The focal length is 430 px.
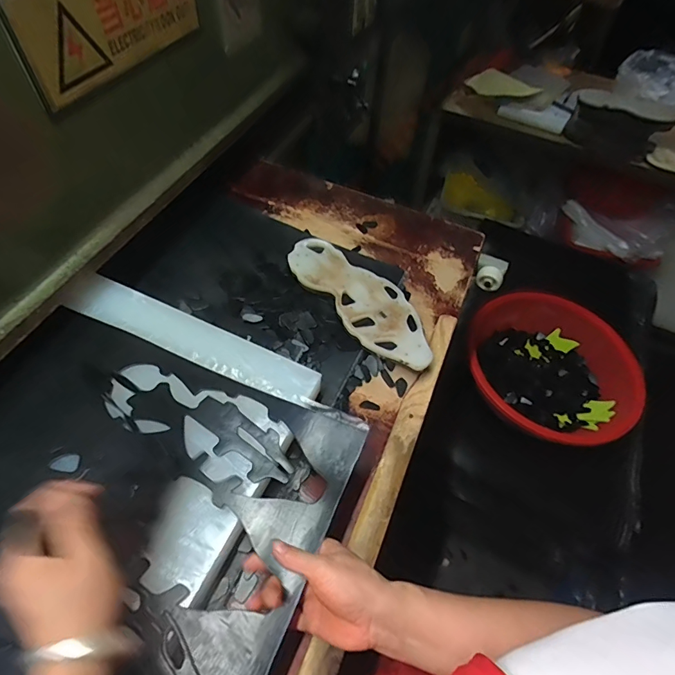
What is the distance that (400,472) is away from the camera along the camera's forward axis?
0.50m

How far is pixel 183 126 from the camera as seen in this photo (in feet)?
2.06

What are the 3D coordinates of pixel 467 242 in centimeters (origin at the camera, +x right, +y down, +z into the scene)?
(22.9, -16.7, 75.0)

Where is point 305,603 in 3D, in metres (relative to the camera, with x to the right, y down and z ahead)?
(-0.029, 0.242, 0.387)

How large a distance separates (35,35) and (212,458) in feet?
1.43

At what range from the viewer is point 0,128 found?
39.4 centimetres

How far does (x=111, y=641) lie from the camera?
0.30 m

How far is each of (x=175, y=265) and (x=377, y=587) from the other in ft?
1.68

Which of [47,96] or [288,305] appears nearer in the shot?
[47,96]

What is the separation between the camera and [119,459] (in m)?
0.44

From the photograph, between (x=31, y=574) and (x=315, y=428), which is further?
(x=315, y=428)

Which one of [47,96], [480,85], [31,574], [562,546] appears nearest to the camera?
[31,574]

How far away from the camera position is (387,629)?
350mm

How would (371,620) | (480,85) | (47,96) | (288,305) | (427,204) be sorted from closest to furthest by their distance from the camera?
(371,620)
(47,96)
(288,305)
(480,85)
(427,204)

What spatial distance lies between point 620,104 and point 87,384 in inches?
53.97

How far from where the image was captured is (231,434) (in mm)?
475

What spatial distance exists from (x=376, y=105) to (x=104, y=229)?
1.16 m

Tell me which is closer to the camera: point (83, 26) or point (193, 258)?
point (83, 26)

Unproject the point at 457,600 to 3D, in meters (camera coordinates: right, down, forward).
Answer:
(0.102, 0.225, 0.364)

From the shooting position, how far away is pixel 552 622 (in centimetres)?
34.9

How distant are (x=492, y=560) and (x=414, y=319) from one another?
949mm

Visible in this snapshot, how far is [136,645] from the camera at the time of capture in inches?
12.06

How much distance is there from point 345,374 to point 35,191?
0.41 meters
